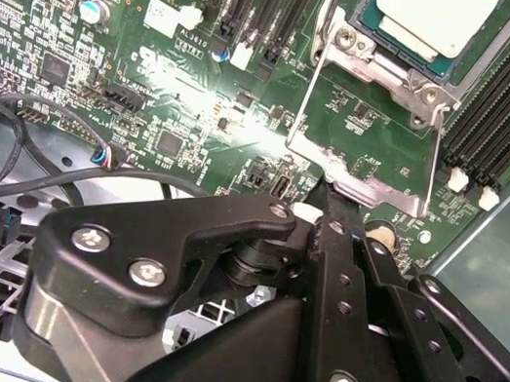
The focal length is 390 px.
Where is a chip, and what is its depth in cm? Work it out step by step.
Pixel: (55, 68)
Endpoints: (50, 83), (59, 57)
Span in the image = √((59 - 50)² + (83 - 57)²) = 28 px
True span ≈ 1.3 cm
Depth = focal length × true span / span in the image = 390 × 1.3 / 28 = 18.1 cm
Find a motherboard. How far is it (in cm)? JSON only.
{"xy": [437, 93], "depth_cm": 17.4}
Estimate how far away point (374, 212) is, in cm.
21.5
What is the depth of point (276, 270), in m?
0.12
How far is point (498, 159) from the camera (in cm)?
19.3
